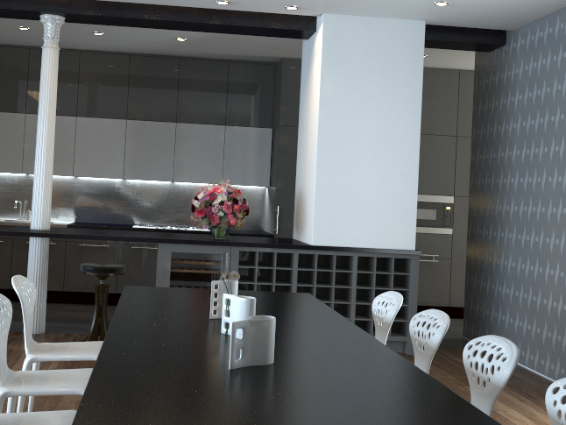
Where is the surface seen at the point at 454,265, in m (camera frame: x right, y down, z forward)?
(2.04, 0.62, 9.48)

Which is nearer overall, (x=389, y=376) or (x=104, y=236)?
(x=389, y=376)

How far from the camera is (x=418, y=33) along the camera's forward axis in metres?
7.00

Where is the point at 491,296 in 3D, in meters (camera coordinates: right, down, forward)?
(1.97, 0.79, 7.55)

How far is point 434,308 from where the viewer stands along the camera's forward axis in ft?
31.1

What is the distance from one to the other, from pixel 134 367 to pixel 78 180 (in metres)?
7.20

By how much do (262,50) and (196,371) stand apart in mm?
6488

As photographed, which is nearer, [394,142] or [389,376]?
[389,376]

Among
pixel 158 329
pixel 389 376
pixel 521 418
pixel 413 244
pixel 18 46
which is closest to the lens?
pixel 389 376

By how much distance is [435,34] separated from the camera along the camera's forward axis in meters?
7.32

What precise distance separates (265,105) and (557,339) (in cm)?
457

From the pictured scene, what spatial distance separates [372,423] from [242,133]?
7.45 meters

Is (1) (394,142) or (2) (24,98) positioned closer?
(1) (394,142)

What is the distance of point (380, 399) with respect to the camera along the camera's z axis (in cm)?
248

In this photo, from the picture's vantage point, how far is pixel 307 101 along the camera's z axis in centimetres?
744

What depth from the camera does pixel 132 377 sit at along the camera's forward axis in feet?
8.35

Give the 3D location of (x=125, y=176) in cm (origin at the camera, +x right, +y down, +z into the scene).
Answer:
(-189, -43, 925)

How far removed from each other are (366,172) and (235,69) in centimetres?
312

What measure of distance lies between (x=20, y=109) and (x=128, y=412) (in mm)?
7603

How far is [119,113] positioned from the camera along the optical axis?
922 centimetres

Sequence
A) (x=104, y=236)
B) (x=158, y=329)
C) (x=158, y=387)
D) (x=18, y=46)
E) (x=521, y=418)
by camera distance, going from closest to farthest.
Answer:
(x=158, y=387) < (x=158, y=329) < (x=521, y=418) < (x=104, y=236) < (x=18, y=46)

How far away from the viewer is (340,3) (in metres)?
6.48

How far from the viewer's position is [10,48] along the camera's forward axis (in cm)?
899
